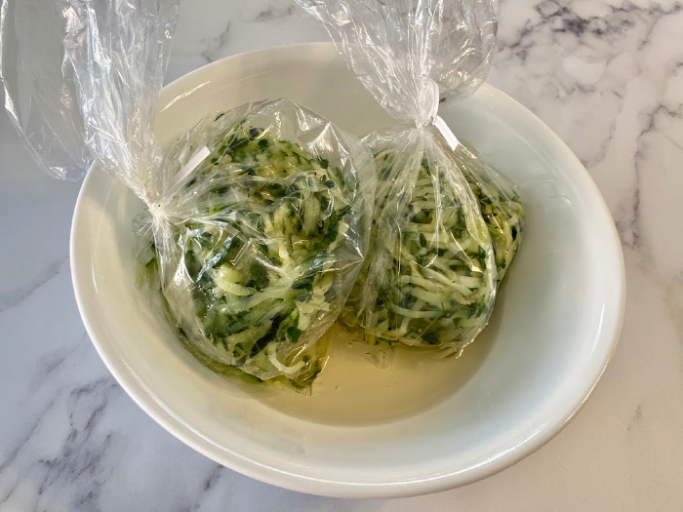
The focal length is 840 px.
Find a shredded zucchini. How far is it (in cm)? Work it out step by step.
Position in the image: (260, 255)
Endpoints: (252, 374), (267, 134)
Span in the image = √((267 − 252)² + (374 − 134)²) = 240 px
Real span ≈ 10.4 cm
Depth = focal length × real span ÷ span in the image = 840 × 10.4 ÷ 240 = 36.4 cm
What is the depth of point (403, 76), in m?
0.396
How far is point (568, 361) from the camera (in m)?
0.359
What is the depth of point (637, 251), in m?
0.462
